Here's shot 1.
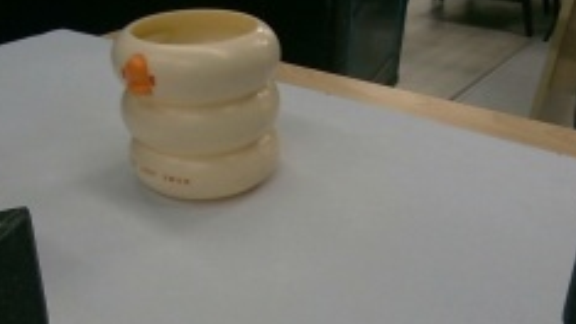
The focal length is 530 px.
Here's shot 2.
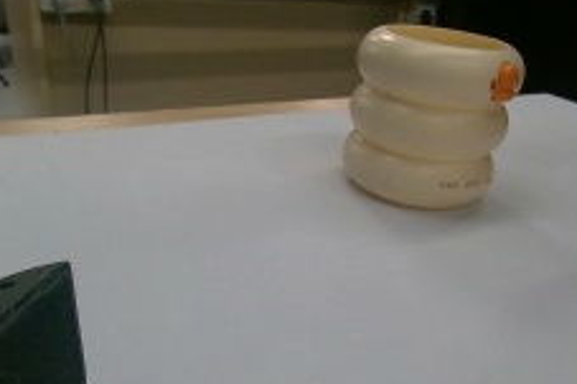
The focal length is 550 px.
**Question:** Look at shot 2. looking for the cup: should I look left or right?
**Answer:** right

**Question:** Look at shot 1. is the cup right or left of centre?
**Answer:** left

